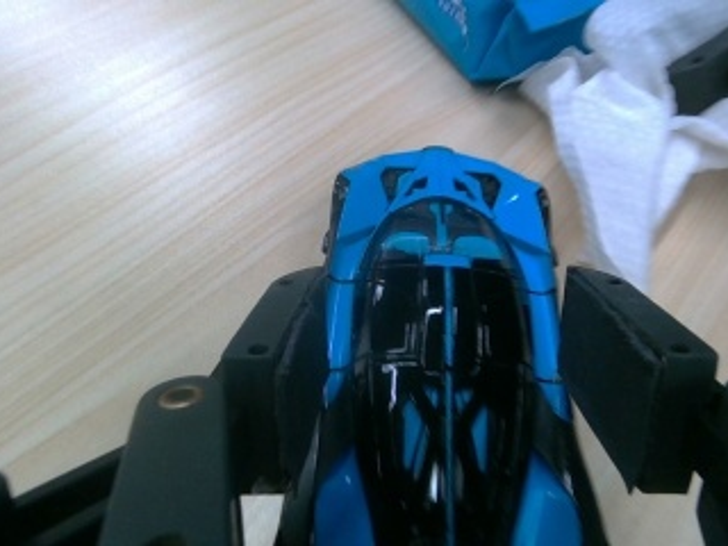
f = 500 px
**How far back from the lens is the spot at pixel (x=303, y=219) (inches)? A rough figure will do. Number only.**
7

**Which is the far one, the spot at pixel (x=76, y=60) or the blue toy car at (x=437, y=214)?**
spot at pixel (x=76, y=60)

**Is it the spot at pixel (x=292, y=315) or the spot at pixel (x=105, y=406) that's closer to the camera?**
spot at pixel (x=292, y=315)

